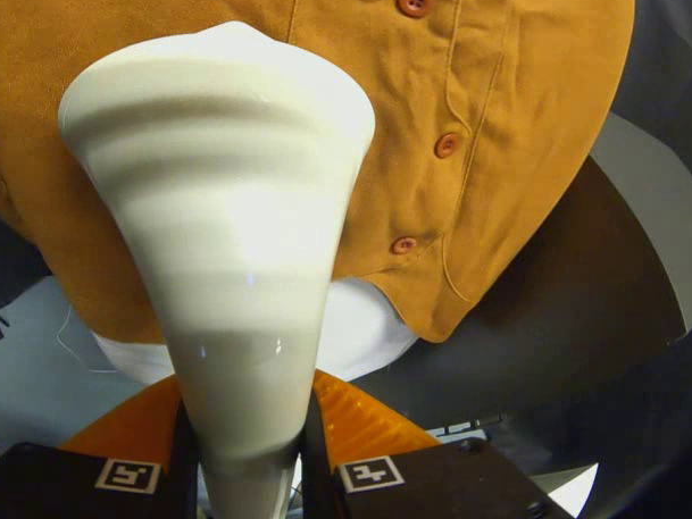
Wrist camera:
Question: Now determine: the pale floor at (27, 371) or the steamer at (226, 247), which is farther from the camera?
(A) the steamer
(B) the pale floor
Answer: B

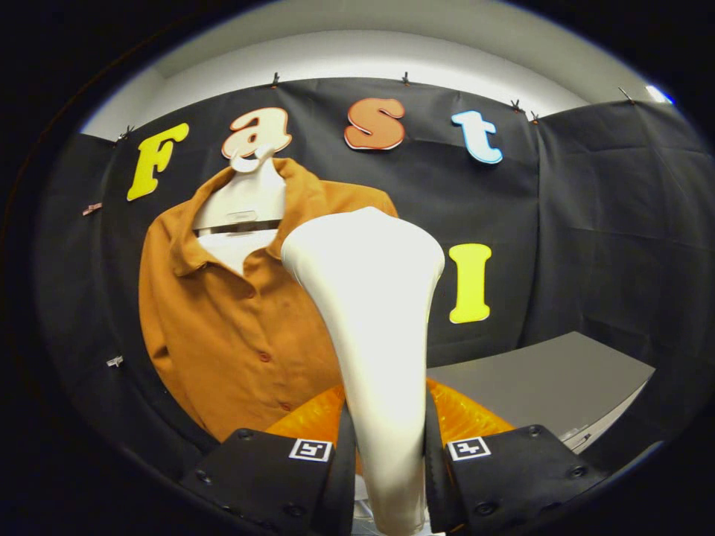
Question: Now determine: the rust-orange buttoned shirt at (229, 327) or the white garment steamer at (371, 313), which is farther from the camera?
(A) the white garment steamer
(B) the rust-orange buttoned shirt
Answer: B

